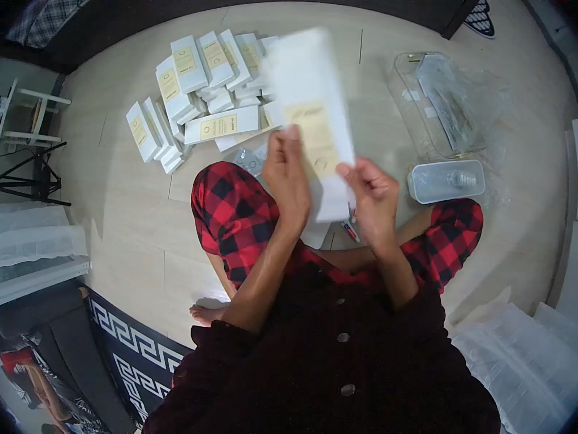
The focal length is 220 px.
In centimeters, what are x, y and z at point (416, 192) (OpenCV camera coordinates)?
(27.0, -5.4, 41.3)

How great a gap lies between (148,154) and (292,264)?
1.465ft

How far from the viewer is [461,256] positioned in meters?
0.349

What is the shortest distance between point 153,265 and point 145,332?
1.004 feet

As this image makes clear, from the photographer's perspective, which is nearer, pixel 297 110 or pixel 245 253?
pixel 297 110

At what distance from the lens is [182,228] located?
0.565 m

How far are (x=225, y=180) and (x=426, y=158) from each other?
46.9cm

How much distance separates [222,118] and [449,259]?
0.578 meters

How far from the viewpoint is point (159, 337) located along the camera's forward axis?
24.16 inches

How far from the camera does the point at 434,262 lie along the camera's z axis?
0.345m

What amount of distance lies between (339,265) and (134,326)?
797mm

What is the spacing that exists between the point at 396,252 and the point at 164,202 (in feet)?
1.929

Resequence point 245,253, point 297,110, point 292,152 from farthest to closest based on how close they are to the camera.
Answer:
point 245,253, point 292,152, point 297,110

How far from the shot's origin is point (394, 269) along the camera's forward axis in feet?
0.848

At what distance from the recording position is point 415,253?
373mm

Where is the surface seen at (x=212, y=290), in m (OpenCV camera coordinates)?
(-0.215, 0.204, 0.570)

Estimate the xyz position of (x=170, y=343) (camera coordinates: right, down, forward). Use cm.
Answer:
(-42.1, 44.2, 60.8)

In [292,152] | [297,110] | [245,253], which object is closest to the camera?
[297,110]

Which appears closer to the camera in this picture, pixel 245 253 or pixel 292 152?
pixel 292 152

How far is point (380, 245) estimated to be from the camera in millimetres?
254

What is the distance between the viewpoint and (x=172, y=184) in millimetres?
557

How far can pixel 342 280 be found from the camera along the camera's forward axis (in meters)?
0.398
